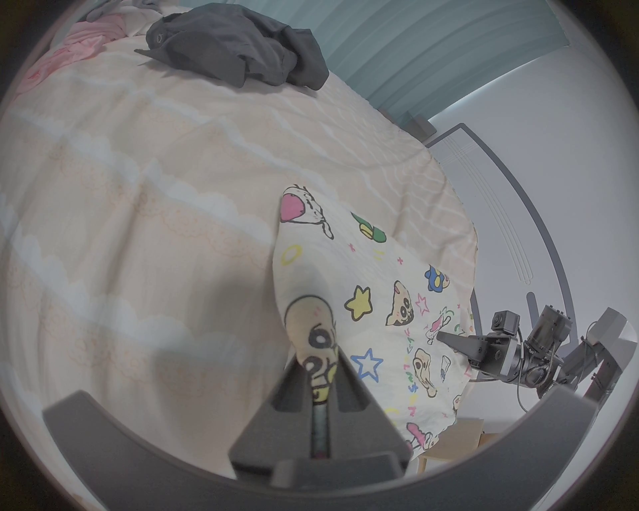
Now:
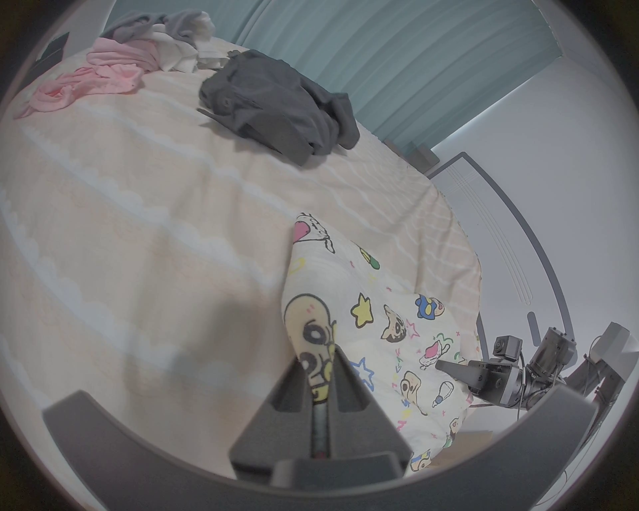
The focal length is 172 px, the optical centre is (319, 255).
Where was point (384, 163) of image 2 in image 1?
[371, 121]
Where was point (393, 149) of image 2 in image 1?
[387, 117]
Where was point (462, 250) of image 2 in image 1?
[455, 215]
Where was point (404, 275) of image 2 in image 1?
[374, 218]
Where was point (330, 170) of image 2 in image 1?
[284, 100]
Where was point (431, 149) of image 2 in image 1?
[428, 120]
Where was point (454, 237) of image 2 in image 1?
[447, 200]
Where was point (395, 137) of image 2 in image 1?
[390, 106]
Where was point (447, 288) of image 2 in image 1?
[437, 252]
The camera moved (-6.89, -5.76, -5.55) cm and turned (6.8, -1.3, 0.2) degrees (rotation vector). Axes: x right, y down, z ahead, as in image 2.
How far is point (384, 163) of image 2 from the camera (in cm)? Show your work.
In image 1: (371, 121)
Lens distortion: too large to triangulate
Depth ~ 66.2 cm
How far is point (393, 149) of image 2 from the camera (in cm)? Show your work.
In image 1: (387, 117)
Lens distortion: too large to triangulate
Depth ~ 125.7 cm
